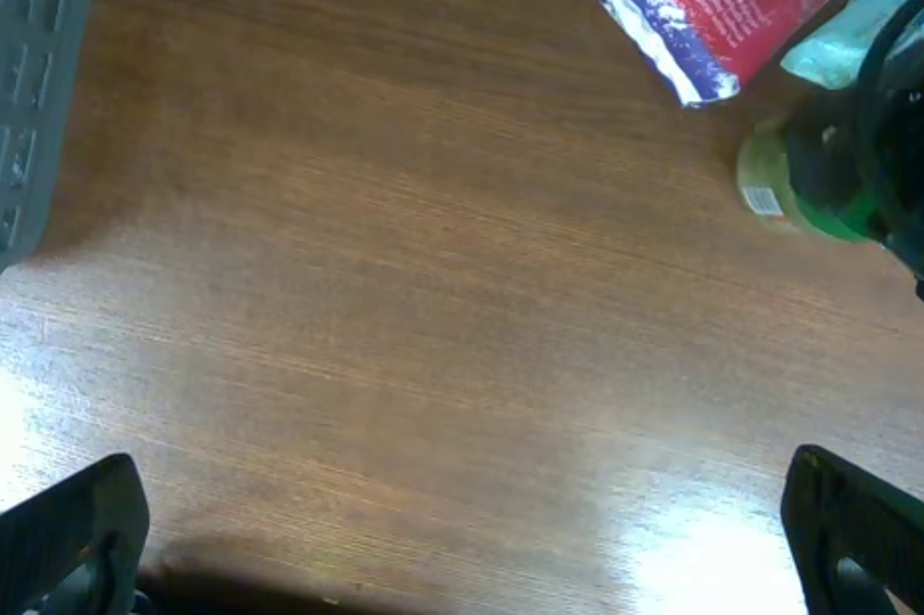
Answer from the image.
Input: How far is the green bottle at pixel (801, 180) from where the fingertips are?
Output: 8.1 in
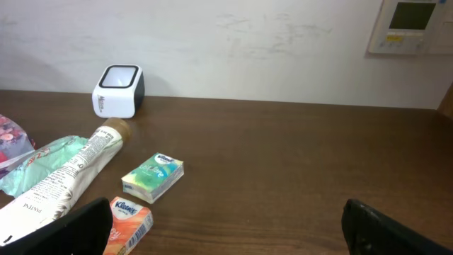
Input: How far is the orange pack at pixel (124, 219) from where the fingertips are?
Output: 8.3 in
